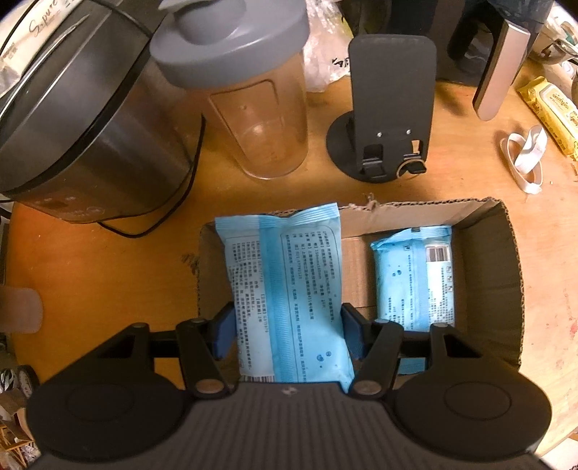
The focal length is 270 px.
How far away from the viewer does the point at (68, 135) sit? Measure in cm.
11.0 cm
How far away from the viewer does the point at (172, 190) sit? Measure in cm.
22.9 cm
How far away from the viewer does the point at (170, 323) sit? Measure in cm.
24.7 cm
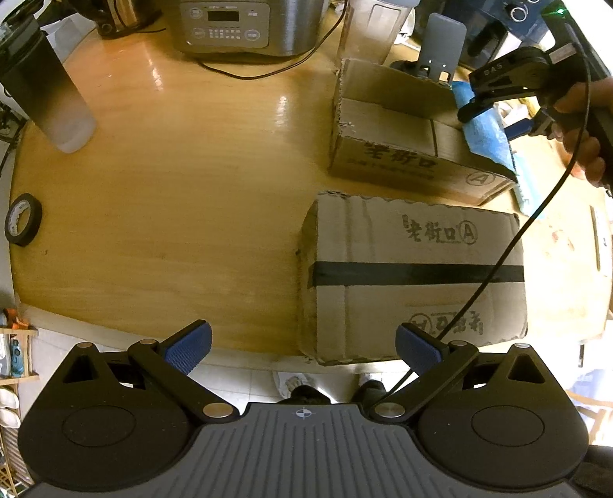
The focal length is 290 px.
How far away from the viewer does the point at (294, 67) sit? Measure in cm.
37.3 cm
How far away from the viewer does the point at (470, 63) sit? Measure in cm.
42.3 cm
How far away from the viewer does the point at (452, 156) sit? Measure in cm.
36.2 cm
